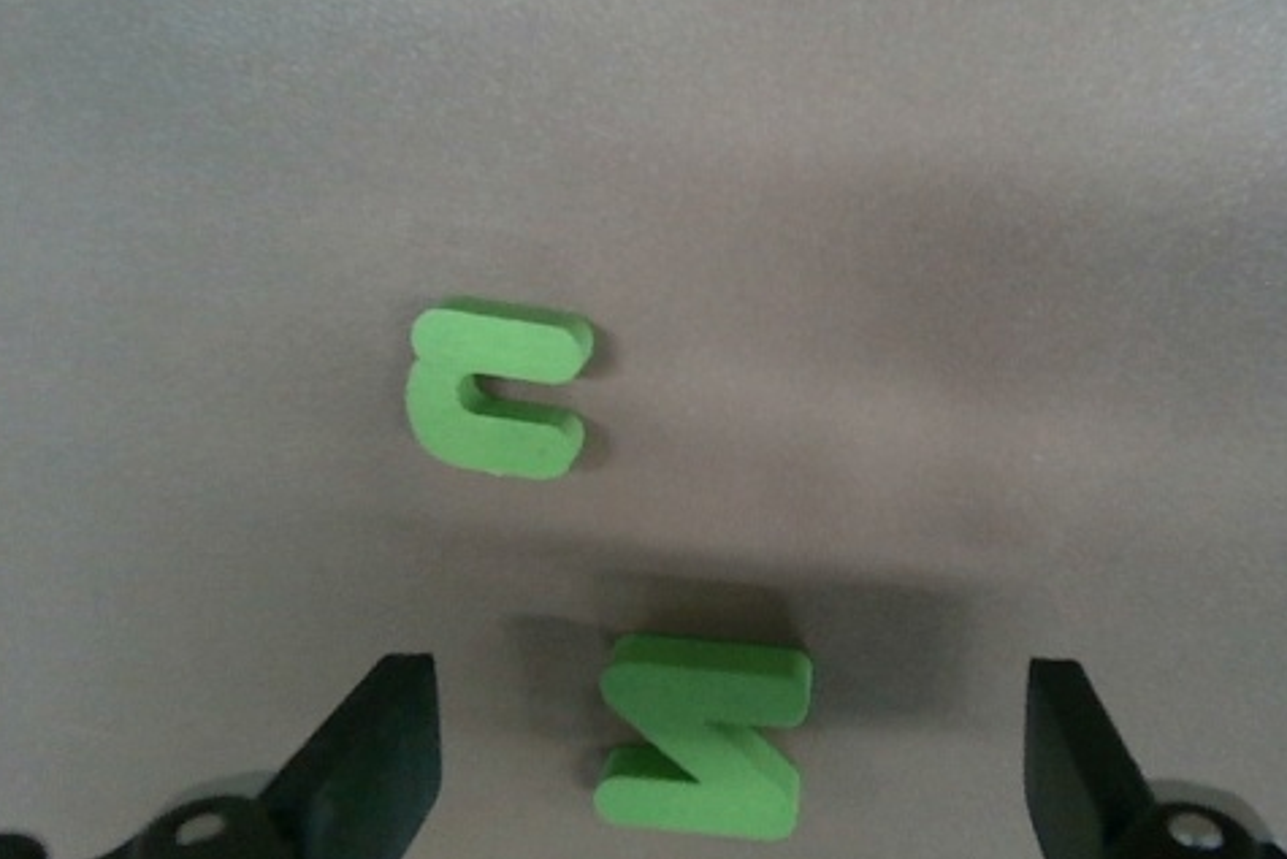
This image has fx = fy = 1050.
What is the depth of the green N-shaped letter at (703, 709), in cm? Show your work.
Physical size: about 3.0 cm
Edge pixels: (692, 830), (710, 644)
Size in the image = sqrt((710 - 692)^2 + (830 - 644)^2) = 187 px
Distance = focal length * physical size / size in the image = 1050 * 3.0 / 187 = 16.8 cm
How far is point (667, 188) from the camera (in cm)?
14.9
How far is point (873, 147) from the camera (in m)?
0.147
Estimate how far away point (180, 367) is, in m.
0.158
